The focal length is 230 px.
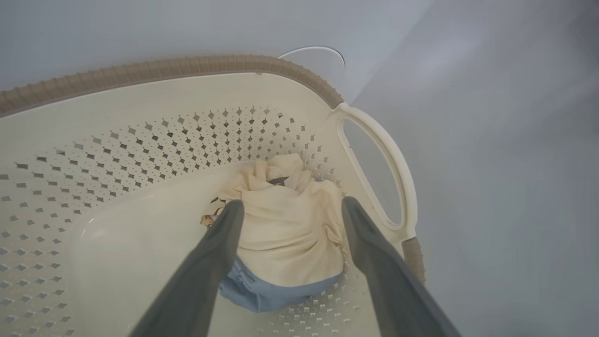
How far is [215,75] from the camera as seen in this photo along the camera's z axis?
0.170 m

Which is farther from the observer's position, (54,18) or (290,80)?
(290,80)

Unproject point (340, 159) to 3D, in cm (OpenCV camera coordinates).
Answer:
(3.6, -1.8, 19.9)

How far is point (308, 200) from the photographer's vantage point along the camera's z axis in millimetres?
190

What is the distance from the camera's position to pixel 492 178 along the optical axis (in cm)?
39.1

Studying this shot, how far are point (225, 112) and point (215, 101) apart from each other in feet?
0.048

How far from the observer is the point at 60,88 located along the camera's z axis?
0.138 m

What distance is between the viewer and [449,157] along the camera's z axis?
38.1 centimetres

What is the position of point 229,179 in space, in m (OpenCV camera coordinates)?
(-0.081, -0.002, 0.266)

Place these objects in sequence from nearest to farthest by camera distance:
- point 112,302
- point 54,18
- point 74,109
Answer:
1. point 54,18
2. point 74,109
3. point 112,302

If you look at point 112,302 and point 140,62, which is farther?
point 112,302

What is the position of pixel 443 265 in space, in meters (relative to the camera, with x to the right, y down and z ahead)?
(0.202, 0.118, 0.317)

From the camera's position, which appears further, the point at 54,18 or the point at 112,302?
the point at 112,302

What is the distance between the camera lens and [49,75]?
13.7 centimetres

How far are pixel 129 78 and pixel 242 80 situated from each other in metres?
0.076

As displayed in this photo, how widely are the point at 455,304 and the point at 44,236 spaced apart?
0.459 m

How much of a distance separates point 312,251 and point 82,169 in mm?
204

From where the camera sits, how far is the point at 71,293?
19.4 centimetres

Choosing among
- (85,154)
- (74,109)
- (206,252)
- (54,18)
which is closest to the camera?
(206,252)

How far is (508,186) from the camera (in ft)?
1.296

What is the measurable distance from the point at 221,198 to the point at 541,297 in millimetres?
492

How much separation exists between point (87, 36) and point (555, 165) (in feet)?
2.371

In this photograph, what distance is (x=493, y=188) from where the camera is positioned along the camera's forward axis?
1.263 ft
